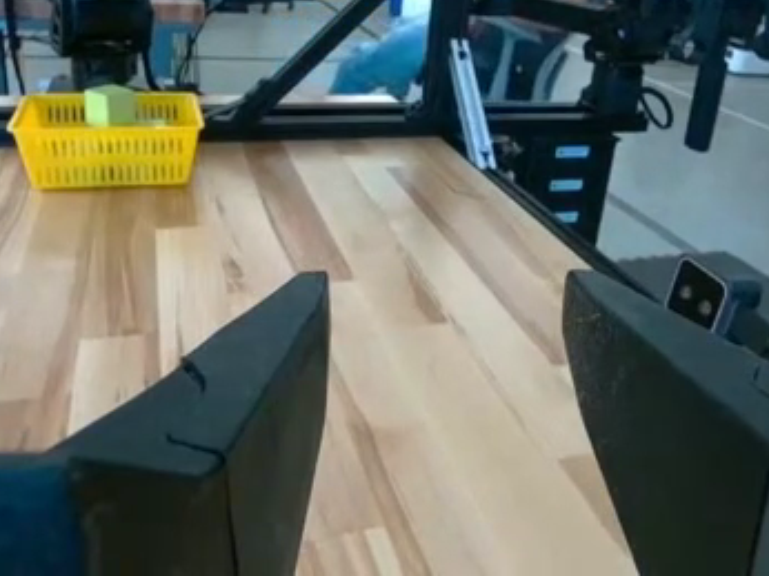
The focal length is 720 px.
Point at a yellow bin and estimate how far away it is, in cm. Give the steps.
Location: (78, 156)
Edge pixels: (16, 141), (196, 141)
Size in pixels = 196 - 16 = 180 px
True size: about 14.2 cm
Distance = focal length * true size / size in pixels = 720 * 14.2 / 180 = 56.8 cm
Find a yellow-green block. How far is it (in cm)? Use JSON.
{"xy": [107, 98], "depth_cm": 61.7}
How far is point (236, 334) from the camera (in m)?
0.082
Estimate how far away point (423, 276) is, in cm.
51.7
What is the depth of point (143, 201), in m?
0.599
